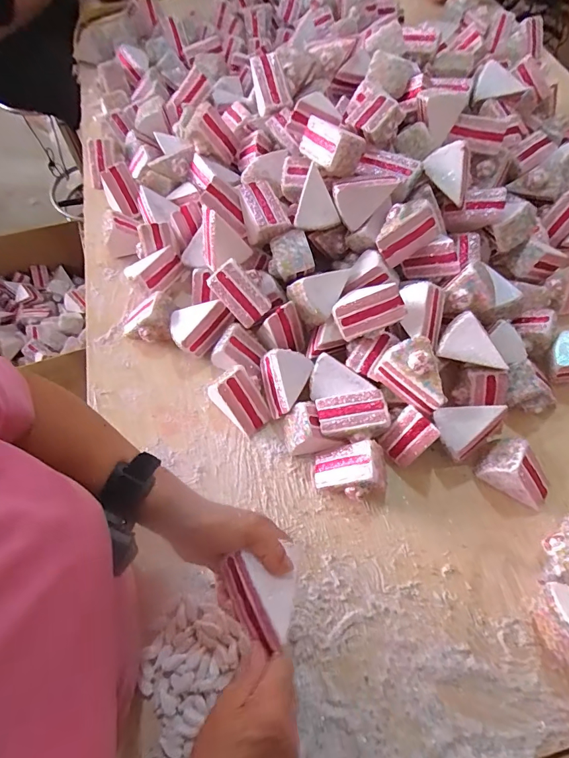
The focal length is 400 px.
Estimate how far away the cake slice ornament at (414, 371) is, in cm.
50.7
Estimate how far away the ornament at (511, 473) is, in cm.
51.4
